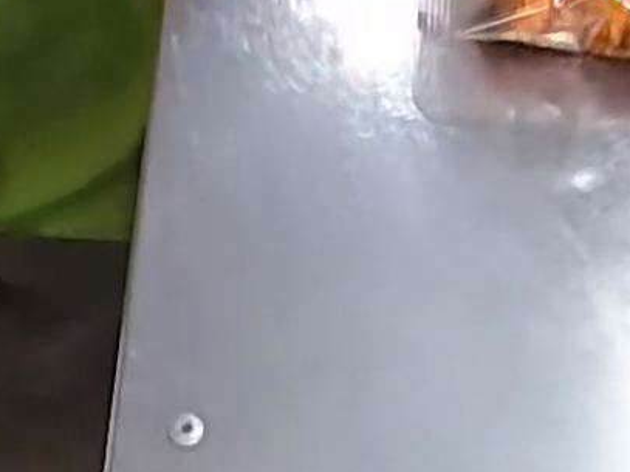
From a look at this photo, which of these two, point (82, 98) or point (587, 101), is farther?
point (82, 98)

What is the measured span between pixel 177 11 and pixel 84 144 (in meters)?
0.310

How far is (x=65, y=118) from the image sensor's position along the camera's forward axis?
657mm

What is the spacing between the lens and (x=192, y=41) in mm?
361

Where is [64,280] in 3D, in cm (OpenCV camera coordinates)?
(-30.2, 5.4, 126.0)

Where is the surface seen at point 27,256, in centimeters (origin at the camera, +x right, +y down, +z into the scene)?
(-34.3, 2.4, 124.6)

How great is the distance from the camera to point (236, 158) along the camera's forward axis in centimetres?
38.3

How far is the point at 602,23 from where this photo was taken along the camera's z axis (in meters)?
0.347

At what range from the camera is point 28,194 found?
0.650m

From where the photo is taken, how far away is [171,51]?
1.164ft

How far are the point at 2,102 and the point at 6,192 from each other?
55mm

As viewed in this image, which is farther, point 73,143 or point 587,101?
point 73,143

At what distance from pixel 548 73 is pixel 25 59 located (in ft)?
1.260

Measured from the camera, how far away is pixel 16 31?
0.636m

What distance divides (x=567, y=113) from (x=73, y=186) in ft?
1.228

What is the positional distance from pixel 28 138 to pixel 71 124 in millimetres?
30

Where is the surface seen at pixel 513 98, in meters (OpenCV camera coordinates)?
(0.068, -0.047, 0.364)

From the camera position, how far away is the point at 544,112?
36.7 cm

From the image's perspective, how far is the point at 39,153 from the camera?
25.52 inches

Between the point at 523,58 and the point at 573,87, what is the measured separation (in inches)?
0.83
